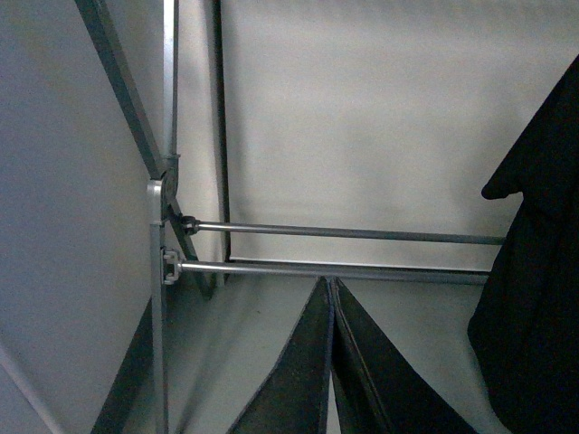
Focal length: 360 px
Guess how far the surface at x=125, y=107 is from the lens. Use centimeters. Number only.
63.1
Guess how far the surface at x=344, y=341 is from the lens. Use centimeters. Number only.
7.9
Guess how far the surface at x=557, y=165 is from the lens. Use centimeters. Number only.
64.1
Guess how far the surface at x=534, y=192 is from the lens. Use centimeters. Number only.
68.8
